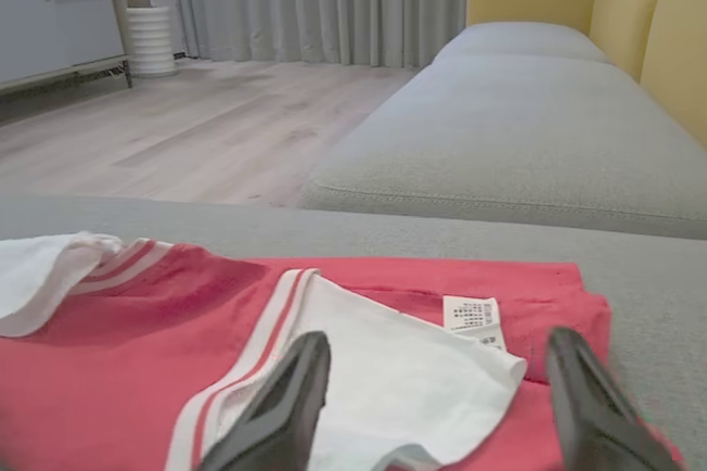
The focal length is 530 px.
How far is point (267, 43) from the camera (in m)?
3.584
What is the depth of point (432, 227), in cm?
41.9
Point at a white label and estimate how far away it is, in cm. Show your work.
Position in the image: (470, 313)
Edges: (443, 321), (500, 325)
Size in the image = √((500 − 443)² + (325 − 321)²) = 57 px
Physical size ≈ 2.5 cm
Distance from the camera = focal length × physical size / size in the image = 530 × 2.5 / 57 = 23.2 cm
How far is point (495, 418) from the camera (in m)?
0.197
